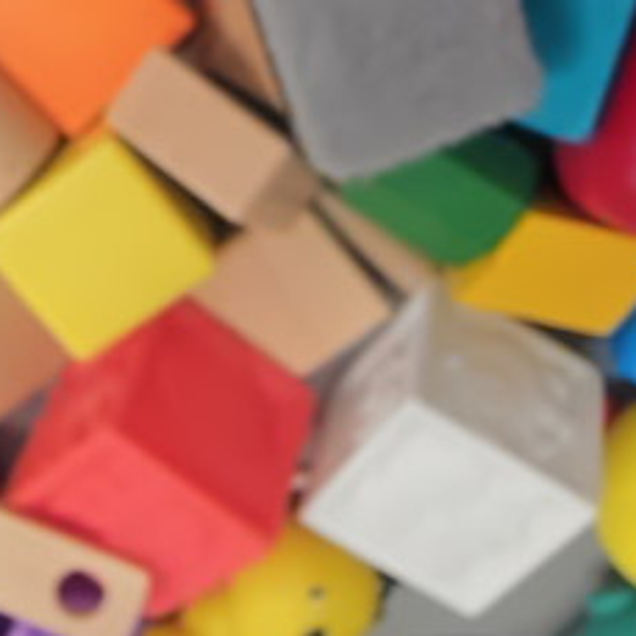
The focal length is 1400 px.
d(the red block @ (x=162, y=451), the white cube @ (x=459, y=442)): 0.073 m
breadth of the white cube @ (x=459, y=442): 0.076 m
